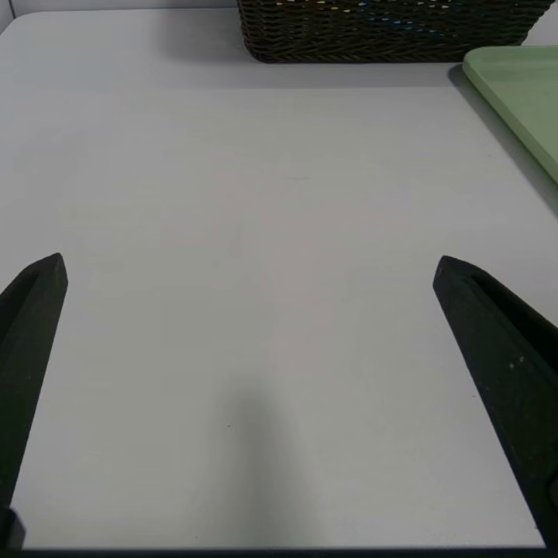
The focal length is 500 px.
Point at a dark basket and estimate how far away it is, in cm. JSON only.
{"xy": [294, 29], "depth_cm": 41.0}
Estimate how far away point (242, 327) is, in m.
0.228
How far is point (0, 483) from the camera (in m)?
0.081
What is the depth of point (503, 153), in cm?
32.6
